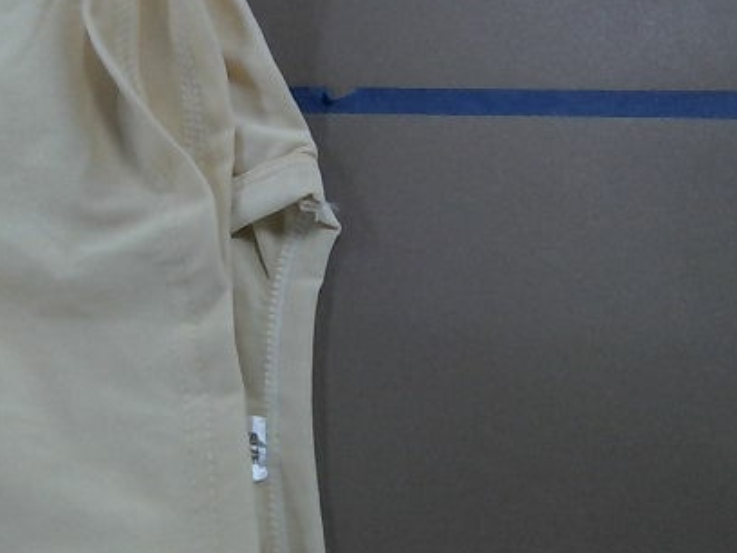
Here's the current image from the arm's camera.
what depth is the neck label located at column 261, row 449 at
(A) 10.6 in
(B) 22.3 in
A

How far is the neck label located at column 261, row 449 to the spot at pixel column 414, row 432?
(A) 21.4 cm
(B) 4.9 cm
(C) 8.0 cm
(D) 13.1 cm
B

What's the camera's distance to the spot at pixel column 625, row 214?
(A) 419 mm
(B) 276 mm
B

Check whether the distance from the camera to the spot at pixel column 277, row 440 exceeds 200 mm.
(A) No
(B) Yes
B

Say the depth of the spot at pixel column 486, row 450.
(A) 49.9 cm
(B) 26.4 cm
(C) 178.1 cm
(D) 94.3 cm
B

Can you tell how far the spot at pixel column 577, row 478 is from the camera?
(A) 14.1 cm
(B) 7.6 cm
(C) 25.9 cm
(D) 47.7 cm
C

